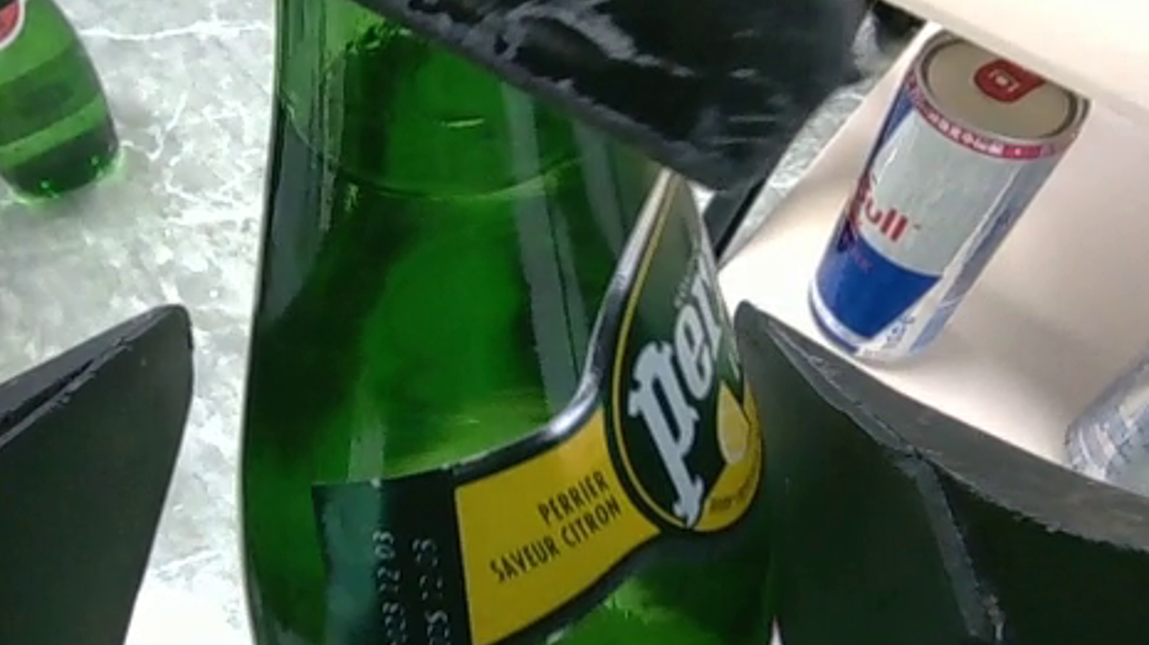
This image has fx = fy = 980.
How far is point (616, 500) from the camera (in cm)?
9.3
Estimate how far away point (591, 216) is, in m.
0.092
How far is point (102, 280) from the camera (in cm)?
45.4
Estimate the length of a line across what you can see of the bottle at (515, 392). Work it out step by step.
Physical size ≈ 5.4 cm
Edges: (248, 392), (744, 392)
Apparent size = 744 − 248 = 496 px
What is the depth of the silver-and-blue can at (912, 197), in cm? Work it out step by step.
Physical size ≈ 4.9 cm
Edges: (862, 173), (999, 241)
Apparent size = √((999 − 862)² + (241 − 173)²) = 153 px
Distance = focal length × physical size ÷ apparent size = 980 × 4.9 ÷ 153 = 31.4 cm
